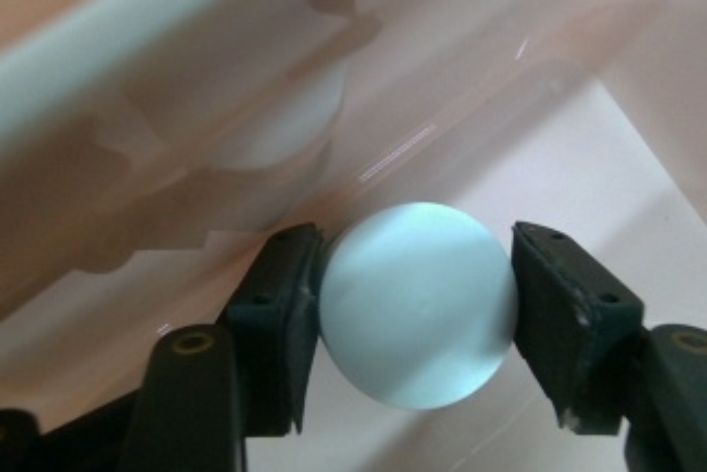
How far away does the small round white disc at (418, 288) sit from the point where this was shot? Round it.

0.08 meters

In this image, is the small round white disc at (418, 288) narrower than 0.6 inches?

No

